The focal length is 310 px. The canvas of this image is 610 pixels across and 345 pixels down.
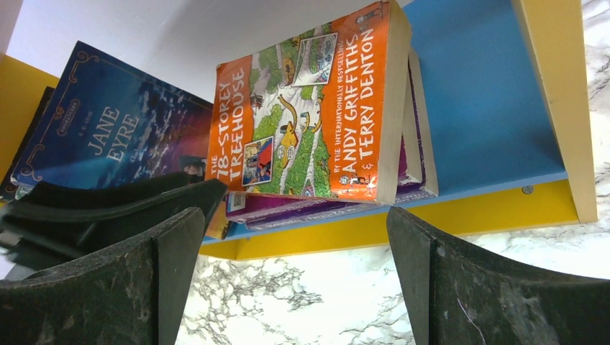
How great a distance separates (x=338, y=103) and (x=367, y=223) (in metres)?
0.236

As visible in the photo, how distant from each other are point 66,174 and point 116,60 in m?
0.124

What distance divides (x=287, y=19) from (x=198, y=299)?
0.543m

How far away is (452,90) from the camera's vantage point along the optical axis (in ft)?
0.792

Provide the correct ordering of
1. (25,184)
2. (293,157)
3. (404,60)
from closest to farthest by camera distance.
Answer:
(404,60) < (293,157) < (25,184)

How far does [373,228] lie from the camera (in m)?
0.403

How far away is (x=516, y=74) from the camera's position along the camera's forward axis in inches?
8.40

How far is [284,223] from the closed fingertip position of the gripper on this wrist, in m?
0.160

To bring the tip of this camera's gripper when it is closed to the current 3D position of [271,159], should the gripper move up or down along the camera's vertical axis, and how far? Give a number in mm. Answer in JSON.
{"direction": "up", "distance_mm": 31}

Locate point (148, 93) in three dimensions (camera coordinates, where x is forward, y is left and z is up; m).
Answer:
(0.332, 0.170, 0.087)

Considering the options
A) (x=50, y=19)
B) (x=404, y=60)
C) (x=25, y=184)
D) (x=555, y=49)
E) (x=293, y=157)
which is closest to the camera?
(x=555, y=49)

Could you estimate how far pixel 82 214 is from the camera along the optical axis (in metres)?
0.170

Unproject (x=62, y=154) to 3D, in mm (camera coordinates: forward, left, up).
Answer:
(299, 237, 20)

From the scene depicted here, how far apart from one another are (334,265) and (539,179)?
295mm

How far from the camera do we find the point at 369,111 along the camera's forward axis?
0.193 m

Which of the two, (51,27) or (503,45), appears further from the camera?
(51,27)

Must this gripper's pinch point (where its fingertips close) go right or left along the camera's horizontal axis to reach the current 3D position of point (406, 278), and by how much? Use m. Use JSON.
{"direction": "right", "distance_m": 0.046}

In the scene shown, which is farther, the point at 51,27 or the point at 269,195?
the point at 51,27

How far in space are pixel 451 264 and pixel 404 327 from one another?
309 mm

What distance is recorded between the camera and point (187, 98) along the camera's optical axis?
0.348m

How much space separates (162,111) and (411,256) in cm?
31.4

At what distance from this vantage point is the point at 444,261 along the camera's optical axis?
3.47 inches

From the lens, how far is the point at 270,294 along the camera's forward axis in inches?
19.66

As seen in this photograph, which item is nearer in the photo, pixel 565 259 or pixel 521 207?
pixel 565 259

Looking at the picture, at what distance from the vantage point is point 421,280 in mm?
107

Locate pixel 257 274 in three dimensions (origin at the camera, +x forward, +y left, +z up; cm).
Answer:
(53.6, 8.6, -17.1)

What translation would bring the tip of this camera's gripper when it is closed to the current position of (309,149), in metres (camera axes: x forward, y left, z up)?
(0.075, -0.008, 0.036)
